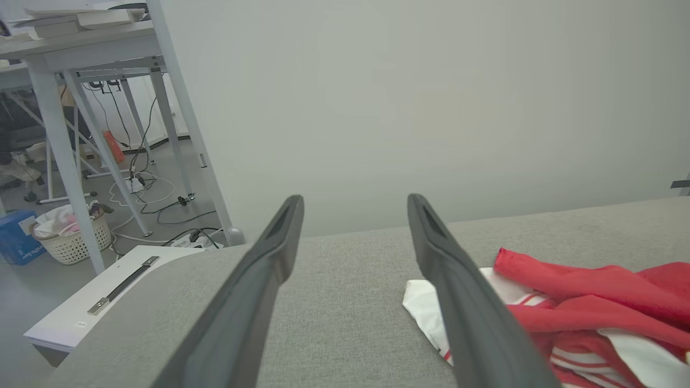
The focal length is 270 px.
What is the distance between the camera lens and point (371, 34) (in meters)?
0.491

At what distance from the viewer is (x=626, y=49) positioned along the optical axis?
482 millimetres

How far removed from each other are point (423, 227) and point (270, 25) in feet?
1.762

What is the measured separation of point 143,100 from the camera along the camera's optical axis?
8.092 ft

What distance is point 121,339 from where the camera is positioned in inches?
11.65

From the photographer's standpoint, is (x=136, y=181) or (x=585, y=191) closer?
(x=585, y=191)

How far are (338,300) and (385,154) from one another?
372mm

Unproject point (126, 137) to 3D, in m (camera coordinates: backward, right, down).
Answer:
(-2.293, -1.943, -0.431)

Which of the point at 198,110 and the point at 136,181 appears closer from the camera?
the point at 198,110

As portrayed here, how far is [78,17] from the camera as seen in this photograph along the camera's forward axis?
53.9 cm

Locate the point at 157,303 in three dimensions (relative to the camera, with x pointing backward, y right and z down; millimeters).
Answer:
(-342, -248, 157)

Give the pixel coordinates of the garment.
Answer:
(582,307)

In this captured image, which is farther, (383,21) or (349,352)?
(383,21)

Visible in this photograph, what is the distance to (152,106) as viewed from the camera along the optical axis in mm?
2486

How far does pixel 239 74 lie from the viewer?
53.2cm

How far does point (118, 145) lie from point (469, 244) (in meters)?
2.928

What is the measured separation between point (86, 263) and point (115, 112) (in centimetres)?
169.1

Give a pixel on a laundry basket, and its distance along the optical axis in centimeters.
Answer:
(70, 237), 99.0 centimeters

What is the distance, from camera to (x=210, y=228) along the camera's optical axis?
1150 millimetres
